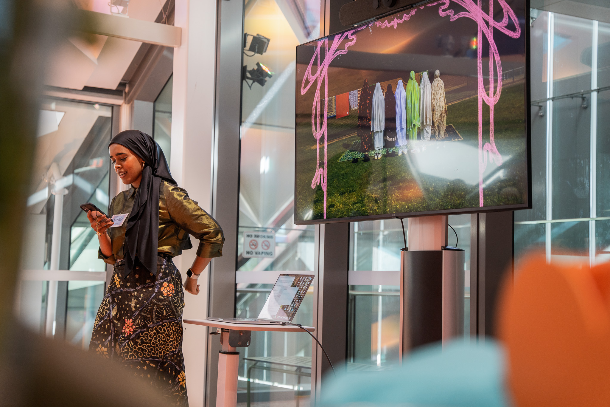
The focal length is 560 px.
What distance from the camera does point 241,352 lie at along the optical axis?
352cm

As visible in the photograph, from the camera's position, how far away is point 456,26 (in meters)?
1.95

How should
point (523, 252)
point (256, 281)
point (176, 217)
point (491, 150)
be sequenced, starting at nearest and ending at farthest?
1. point (491, 150)
2. point (523, 252)
3. point (176, 217)
4. point (256, 281)

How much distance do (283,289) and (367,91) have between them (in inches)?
37.3

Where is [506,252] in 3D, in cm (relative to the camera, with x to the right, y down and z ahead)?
(78, 19, 219)

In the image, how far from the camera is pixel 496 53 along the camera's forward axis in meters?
1.82

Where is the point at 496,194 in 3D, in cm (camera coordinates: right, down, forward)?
(61, -3, 179)

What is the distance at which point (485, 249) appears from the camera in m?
2.19

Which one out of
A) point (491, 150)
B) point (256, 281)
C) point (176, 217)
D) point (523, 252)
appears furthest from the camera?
point (256, 281)

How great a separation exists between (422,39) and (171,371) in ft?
5.54

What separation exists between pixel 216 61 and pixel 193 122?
47 centimetres

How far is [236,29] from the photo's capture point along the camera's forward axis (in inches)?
151

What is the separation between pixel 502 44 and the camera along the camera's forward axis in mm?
1801

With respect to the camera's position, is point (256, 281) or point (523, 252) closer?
point (523, 252)

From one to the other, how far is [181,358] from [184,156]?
4.79 ft

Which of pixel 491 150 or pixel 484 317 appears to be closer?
pixel 491 150

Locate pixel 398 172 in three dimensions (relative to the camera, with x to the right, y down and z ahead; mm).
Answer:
(352, -118, 2127)

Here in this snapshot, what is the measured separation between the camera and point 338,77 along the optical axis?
2.47 metres

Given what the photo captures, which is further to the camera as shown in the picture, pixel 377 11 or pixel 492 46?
pixel 377 11

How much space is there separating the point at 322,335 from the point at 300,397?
0.47m

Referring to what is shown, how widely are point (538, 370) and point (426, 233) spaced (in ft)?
6.25

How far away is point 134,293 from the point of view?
242 cm

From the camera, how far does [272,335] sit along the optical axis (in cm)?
344
